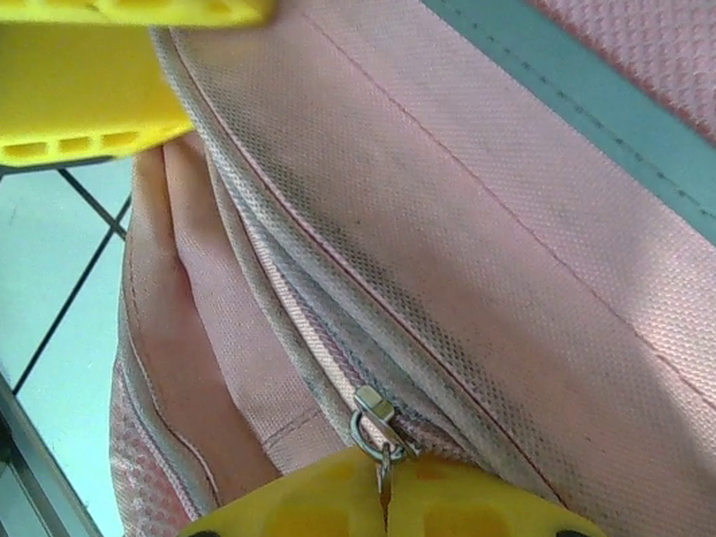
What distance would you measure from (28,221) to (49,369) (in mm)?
82

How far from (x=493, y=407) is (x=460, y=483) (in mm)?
12

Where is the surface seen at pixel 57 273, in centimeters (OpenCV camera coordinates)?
(-14.6, 0.3, 26.1)

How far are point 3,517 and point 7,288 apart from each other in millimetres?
111

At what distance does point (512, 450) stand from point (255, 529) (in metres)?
0.04

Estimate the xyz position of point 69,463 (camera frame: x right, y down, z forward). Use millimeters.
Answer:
(-127, 86, 233)

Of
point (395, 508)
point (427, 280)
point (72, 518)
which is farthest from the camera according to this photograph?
point (72, 518)

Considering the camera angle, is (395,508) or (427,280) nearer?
(395,508)

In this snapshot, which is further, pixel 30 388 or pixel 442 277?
pixel 30 388

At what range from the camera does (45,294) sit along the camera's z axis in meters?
0.26

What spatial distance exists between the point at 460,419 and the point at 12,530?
0.845 feet

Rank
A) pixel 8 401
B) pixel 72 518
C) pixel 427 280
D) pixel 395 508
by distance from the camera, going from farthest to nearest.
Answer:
pixel 8 401 → pixel 72 518 → pixel 427 280 → pixel 395 508

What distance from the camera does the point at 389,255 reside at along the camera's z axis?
0.09m

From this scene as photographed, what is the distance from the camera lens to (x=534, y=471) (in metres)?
0.08

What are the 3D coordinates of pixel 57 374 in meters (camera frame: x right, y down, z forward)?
(-0.140, 0.049, 0.248)

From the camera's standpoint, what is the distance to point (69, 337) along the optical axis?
248 mm

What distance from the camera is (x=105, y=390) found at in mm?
231

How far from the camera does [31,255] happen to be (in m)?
0.27

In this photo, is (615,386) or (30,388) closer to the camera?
(615,386)

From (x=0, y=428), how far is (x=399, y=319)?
25.6cm

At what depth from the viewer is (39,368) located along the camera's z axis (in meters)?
0.26

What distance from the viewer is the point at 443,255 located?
92 millimetres

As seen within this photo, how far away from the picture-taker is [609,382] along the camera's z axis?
81mm
